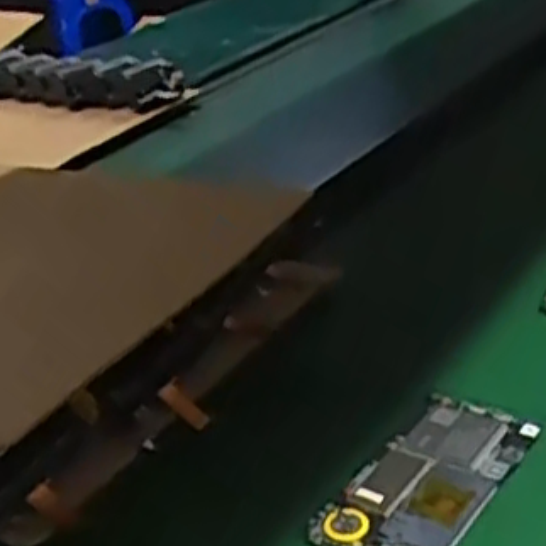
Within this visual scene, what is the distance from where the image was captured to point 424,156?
1.265 meters

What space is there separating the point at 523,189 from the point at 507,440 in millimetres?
734

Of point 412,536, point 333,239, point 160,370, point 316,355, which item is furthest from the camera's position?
point 333,239

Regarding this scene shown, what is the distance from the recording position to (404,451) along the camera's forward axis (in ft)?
1.717

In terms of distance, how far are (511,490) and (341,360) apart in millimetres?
211

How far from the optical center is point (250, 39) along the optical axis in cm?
140.5

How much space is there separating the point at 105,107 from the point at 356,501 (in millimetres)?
745

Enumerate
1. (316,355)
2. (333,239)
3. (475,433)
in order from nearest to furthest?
(475,433), (316,355), (333,239)

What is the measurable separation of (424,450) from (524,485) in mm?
51

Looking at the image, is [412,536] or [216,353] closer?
[412,536]

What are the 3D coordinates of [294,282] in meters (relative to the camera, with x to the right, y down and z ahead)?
(0.014, 0.006, 0.690)

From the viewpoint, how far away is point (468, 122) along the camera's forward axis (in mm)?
1211

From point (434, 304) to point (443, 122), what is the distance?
23.5 cm

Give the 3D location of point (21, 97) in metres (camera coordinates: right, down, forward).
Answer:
(-0.293, -0.204, 1.182)

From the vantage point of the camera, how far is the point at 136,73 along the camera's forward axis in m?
1.110

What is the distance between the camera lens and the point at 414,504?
0.485 m

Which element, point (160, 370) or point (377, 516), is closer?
point (377, 516)

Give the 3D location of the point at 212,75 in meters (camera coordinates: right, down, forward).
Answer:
(-0.072, -0.236, 1.215)

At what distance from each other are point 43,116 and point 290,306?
57.6cm

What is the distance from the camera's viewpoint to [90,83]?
114.4 cm

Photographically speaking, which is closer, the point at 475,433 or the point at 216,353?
the point at 475,433

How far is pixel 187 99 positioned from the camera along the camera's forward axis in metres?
1.123

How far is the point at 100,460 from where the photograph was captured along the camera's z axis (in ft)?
1.760
